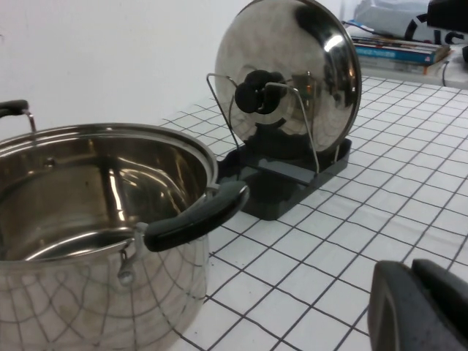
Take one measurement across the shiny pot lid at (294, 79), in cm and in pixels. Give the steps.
Real span ≈ 18.0 cm
Endpoints: (216, 79), (360, 79)
Apparent span = 360 − 216 = 144 px
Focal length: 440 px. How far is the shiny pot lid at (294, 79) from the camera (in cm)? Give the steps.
Distance from the camera = focal length × real span / apparent span = 440 × 18.0 / 144 = 55.0 cm
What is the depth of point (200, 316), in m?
0.390
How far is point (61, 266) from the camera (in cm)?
27.4
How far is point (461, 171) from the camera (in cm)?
64.2
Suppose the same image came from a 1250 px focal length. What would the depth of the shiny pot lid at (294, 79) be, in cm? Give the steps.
Distance from the camera = focal length × real span / apparent span = 1250 × 18.0 / 144 = 156.2 cm
